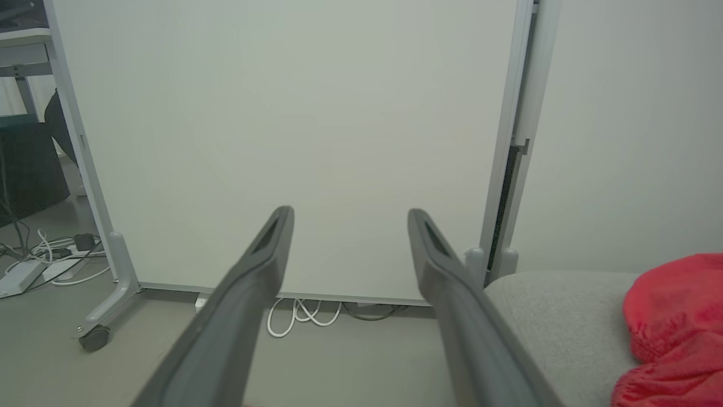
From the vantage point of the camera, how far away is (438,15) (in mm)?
526

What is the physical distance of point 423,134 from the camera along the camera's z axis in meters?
0.607

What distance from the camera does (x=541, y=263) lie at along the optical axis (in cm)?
70.6

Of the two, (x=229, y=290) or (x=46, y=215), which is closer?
(x=229, y=290)

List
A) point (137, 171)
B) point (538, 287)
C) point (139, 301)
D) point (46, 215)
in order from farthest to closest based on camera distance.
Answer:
1. point (46, 215)
2. point (139, 301)
3. point (137, 171)
4. point (538, 287)

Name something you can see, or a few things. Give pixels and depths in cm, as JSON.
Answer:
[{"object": "seat", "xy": [556, 321], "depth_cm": 33.4}]

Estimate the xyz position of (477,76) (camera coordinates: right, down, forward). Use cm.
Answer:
(22.5, -24.7, 55.9)

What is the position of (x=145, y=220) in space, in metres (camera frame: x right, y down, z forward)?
(-0.569, 0.046, 0.735)

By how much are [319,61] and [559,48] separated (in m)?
0.455

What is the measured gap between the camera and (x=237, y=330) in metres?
0.064

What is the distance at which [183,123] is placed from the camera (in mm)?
632

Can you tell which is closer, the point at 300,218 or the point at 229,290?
the point at 229,290

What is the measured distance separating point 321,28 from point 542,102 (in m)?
0.458

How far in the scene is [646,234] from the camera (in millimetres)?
653

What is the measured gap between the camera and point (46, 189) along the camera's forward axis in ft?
4.835

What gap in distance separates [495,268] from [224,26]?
31.84 inches

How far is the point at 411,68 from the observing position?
56.2 centimetres

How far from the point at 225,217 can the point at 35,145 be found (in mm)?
1592
